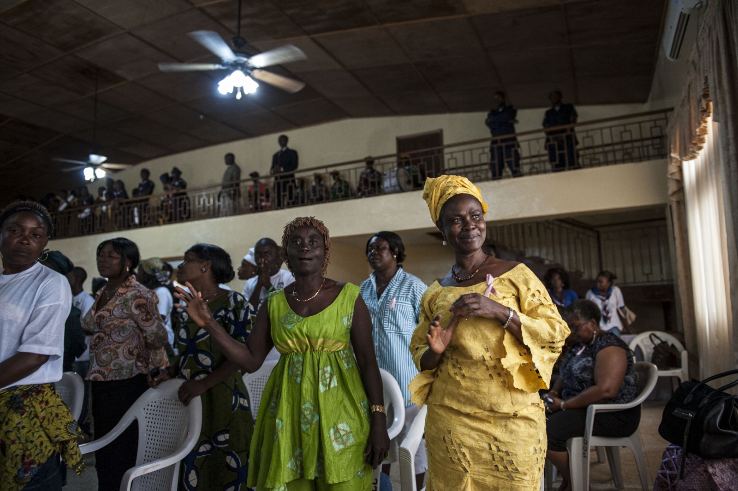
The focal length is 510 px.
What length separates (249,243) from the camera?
9.58 meters

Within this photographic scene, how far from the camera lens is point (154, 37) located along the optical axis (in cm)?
705

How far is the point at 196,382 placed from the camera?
2.18 meters

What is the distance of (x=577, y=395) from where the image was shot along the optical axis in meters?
2.83

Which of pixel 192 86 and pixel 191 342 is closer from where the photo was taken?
pixel 191 342

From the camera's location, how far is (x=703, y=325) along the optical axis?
4.79 metres

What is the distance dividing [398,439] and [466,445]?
129 centimetres

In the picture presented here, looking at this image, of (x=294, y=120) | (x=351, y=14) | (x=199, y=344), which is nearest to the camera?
(x=199, y=344)

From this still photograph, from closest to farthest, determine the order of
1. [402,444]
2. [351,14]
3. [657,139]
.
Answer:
1. [402,444]
2. [351,14]
3. [657,139]

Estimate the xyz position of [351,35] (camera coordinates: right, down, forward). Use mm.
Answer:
(-246, -2908, 7109)

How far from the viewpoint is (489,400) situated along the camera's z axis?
1479 millimetres

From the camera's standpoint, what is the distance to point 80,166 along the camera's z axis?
9516 mm

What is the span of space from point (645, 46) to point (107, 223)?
36.1 ft

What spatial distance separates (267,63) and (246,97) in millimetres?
3743

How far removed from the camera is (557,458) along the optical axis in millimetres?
2848

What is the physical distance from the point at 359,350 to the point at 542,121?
8.80m

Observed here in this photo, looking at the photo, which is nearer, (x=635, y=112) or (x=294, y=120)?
(x=635, y=112)

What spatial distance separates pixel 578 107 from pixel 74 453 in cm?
972

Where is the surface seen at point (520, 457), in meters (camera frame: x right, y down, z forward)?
(0.43, 0.60, 1.46)

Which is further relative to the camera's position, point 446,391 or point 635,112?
point 635,112

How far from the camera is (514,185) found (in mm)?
7582

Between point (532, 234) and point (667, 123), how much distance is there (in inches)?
164

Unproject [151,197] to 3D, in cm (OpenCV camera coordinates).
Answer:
(-445, -99, 1053)
